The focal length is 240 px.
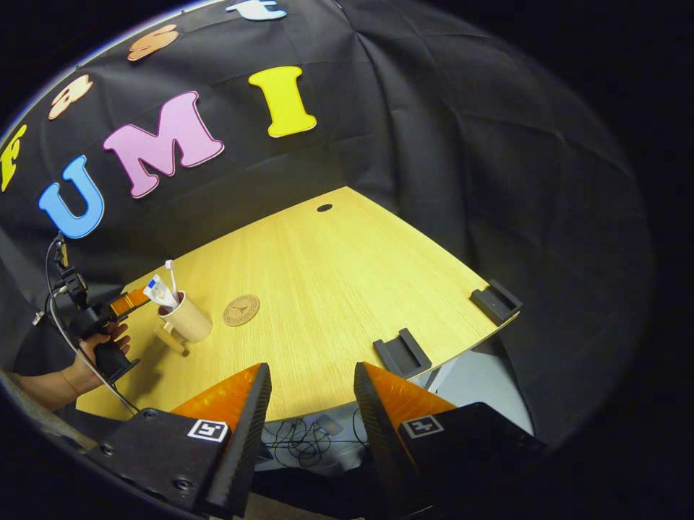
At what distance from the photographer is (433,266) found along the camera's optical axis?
1.326 ft

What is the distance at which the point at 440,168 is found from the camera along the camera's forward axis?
26.66 inches

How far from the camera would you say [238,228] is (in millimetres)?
775

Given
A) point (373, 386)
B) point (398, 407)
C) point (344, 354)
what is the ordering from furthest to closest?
point (344, 354) → point (373, 386) → point (398, 407)

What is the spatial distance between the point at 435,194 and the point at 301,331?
2.211 ft

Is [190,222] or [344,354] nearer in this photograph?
[344,354]

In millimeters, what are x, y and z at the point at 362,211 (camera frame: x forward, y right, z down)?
(641, 46, -152)

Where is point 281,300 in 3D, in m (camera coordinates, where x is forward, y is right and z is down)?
(0.418, -0.121, 0.086)

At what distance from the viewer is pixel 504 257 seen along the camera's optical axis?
2.003ft

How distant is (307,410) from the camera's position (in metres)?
0.229

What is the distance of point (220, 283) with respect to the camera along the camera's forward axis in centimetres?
51.3

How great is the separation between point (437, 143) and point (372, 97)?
285mm

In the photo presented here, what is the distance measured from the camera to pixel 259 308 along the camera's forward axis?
41.1cm

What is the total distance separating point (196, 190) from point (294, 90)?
1.610ft

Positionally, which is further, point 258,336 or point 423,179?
point 423,179

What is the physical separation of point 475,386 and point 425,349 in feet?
2.658

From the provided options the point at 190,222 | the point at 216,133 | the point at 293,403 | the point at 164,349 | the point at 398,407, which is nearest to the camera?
the point at 398,407

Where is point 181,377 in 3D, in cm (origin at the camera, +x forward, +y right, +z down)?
(28.6, -28.6, 24.3)

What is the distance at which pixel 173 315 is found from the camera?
0.303 meters

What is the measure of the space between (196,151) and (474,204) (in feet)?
2.891

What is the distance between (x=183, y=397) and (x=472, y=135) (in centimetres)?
95.4

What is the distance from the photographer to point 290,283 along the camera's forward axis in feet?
1.487

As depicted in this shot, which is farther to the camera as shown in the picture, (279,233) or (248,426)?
(279,233)
